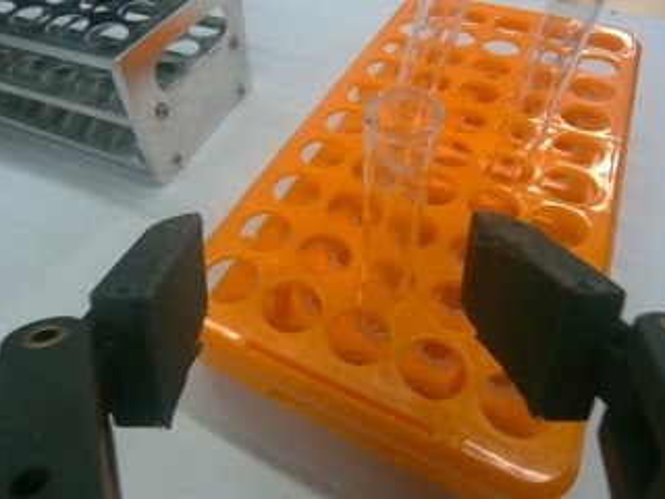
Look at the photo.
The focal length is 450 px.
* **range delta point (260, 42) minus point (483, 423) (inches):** 8.3
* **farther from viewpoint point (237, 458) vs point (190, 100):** point (190, 100)
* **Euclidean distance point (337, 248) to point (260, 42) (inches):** 9.3
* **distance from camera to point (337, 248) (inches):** 6.1
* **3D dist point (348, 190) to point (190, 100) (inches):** 4.7
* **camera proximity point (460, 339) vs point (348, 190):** point (460, 339)
